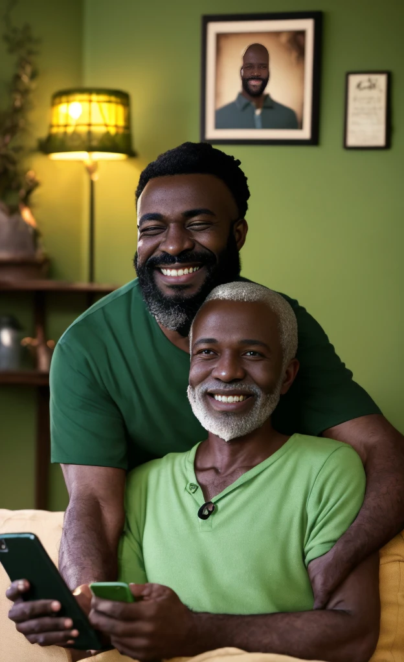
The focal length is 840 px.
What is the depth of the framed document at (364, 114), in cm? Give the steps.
Opposite edges: (367, 71), (366, 148)
Real span ≈ 33.4 cm
Span in pixels = √((367 - 366)² + (148 - 71)²) = 77 px
Distance = focal length × real span / span in pixels = 840 × 33.4 / 77 = 364.4 cm
